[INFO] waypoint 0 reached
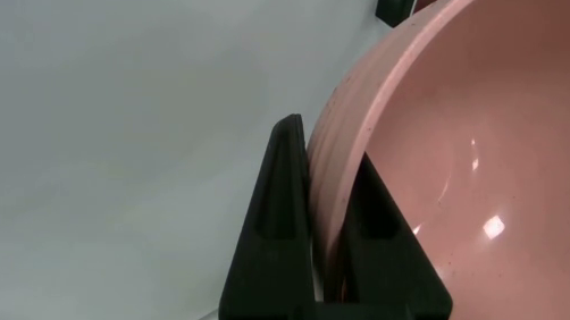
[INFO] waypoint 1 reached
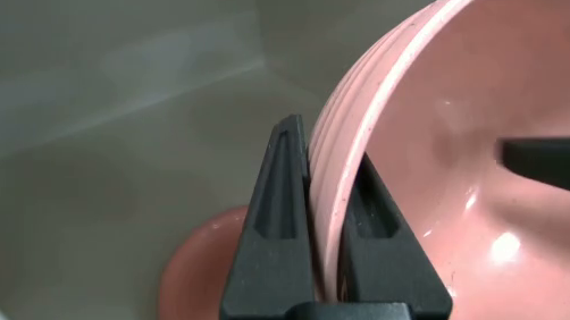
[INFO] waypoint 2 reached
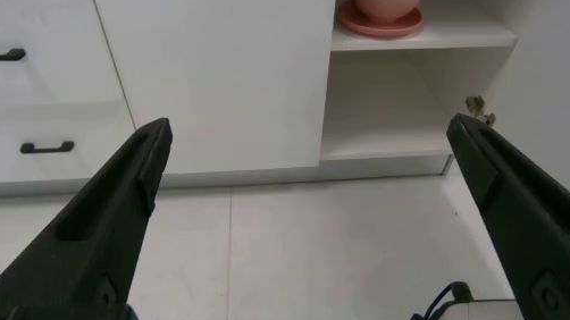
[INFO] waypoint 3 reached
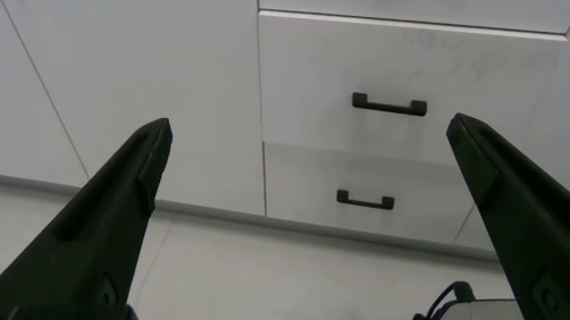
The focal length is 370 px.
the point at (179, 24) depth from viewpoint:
513 mm.
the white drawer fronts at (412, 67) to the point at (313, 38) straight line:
134 mm.
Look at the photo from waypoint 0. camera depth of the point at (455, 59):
138 mm.
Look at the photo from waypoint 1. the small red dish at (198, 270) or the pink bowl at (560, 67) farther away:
The small red dish.
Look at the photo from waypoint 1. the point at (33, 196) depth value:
457 mm.
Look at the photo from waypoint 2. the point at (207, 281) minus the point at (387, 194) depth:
-170 mm.
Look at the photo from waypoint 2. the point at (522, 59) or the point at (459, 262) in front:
The point at (522, 59).
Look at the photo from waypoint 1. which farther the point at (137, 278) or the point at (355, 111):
The point at (137, 278).
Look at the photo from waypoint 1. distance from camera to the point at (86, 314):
359 mm.
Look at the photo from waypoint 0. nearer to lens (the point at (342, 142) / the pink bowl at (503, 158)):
The point at (342, 142).
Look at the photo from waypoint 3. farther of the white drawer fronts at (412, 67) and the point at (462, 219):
The point at (462, 219).
